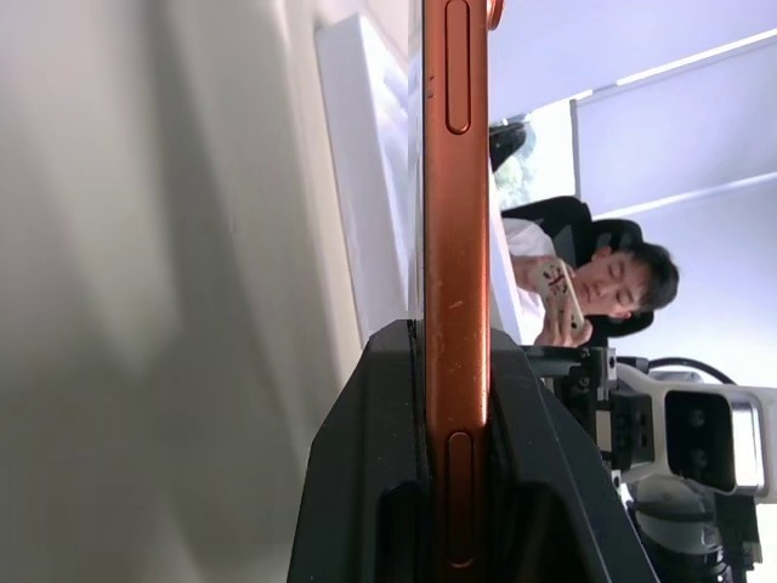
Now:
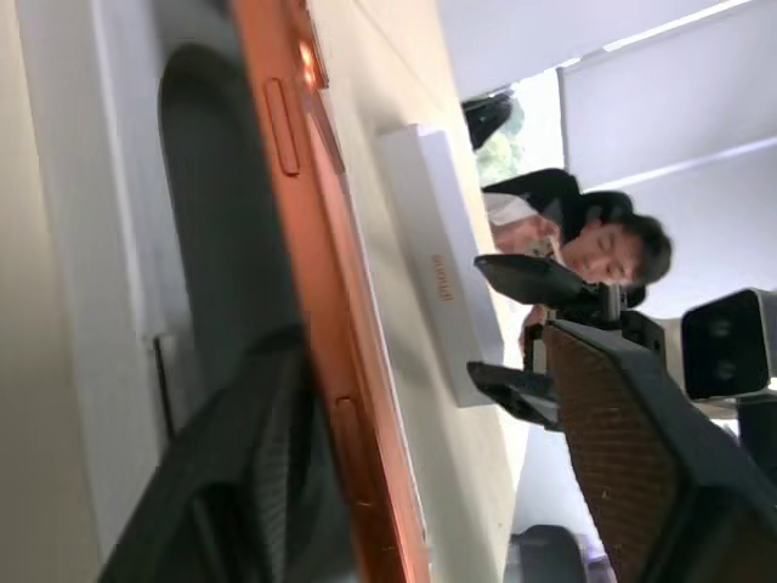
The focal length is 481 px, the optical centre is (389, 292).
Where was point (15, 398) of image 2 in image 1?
[281, 355]
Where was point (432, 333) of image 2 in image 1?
hidden
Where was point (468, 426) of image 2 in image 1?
hidden
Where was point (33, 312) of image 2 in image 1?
[284, 308]
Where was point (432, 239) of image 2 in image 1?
hidden
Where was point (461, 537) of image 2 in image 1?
hidden
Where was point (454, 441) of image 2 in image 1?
hidden
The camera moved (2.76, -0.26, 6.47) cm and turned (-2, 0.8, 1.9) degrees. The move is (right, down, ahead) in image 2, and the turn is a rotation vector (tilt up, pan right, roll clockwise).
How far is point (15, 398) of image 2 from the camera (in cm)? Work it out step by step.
In image 1: (281, 355)
Lens distortion: small
Corrected for the turn = (281, 355) rotated by (2, -0.8, -1.9) degrees = (276, 342)
Shift in x = 276 − 15 = 261 px
Pixels from centre = 276 − 389 = -113 px
Depth = (focal length × move right − pixels from centre × move ahead) ÷ shift = (481 × 2.76 − (-113) × 6.47) ÷ 261 = (1327.56 − (-731.11)) ÷ 261 = 2058.67 ÷ 261 = 7.9 cm
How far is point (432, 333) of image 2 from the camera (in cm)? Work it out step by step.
In image 1: hidden, so can't triangulate
Depth ≈ 31.4 cm
